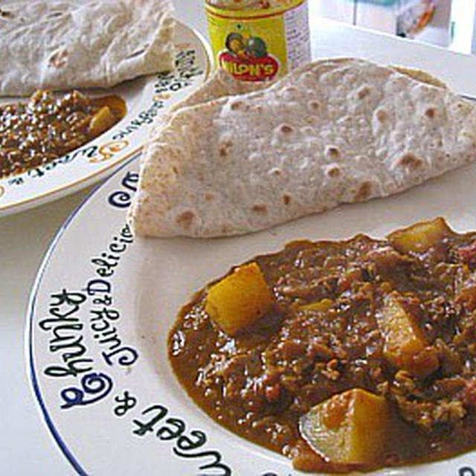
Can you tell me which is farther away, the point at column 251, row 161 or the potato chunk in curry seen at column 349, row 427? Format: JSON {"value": "point at column 251, row 161"}
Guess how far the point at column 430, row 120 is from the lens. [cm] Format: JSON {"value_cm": 58.6}
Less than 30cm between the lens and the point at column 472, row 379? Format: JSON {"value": false}
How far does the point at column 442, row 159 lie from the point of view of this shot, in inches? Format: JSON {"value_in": 22.7}
